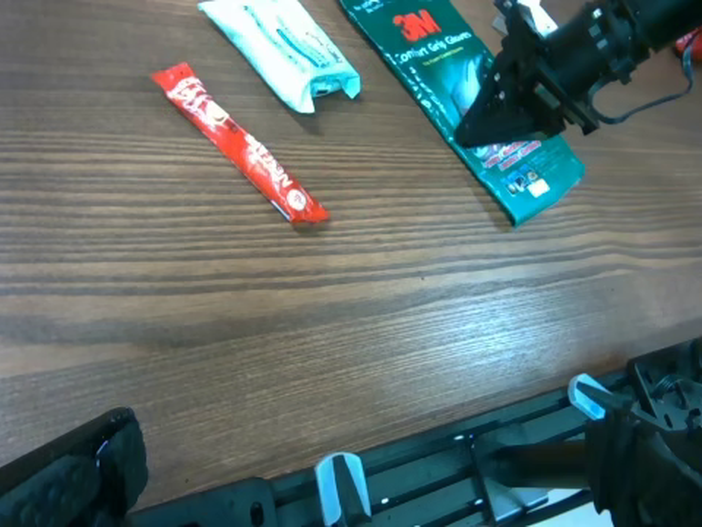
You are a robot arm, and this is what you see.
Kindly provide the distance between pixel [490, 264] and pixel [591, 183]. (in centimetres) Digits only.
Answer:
18.4
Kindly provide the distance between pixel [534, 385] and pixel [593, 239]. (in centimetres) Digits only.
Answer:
17.7
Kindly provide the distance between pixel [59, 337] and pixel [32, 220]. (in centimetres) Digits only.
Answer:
7.3
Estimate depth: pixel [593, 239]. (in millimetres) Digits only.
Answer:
452
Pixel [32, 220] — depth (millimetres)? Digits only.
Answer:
283
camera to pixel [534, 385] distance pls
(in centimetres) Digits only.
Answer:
36.0
